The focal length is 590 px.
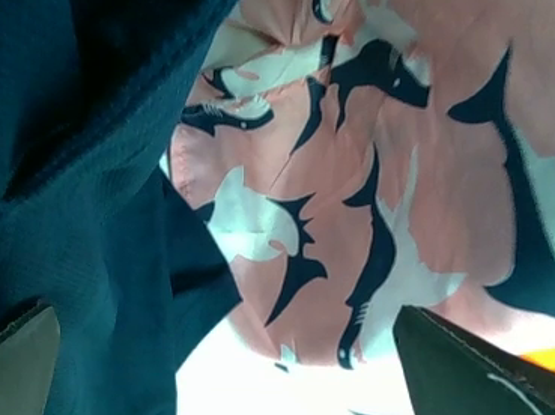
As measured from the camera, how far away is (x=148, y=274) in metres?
0.331

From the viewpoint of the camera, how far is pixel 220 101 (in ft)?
1.423

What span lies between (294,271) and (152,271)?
0.086 m

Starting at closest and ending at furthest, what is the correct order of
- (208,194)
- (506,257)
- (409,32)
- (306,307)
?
(506,257) < (409,32) < (306,307) < (208,194)

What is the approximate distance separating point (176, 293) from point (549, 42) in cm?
23.7

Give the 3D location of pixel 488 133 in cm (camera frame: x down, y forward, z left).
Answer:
(-2.8, 23.0, -8.0)

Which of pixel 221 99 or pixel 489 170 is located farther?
pixel 221 99

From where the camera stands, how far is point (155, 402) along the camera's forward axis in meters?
0.316

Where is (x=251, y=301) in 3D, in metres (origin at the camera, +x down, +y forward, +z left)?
(0.060, 0.369, 0.017)

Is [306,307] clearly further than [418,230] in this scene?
Yes

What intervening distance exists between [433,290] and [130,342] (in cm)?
16.2

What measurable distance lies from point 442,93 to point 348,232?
0.099 metres

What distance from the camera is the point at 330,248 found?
0.340 m

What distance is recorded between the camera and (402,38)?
30.8 centimetres

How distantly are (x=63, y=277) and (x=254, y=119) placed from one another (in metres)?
0.301

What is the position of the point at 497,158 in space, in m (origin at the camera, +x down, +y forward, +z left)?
(-0.018, 0.224, -0.081)

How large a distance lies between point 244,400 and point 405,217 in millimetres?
163

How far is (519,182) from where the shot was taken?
21.2cm

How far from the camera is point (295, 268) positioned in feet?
1.179

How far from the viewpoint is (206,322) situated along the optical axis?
1.181ft

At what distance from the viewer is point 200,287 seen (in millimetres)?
361

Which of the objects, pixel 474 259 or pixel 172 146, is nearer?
pixel 474 259

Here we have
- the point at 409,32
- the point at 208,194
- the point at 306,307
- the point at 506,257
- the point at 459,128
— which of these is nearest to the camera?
the point at 506,257
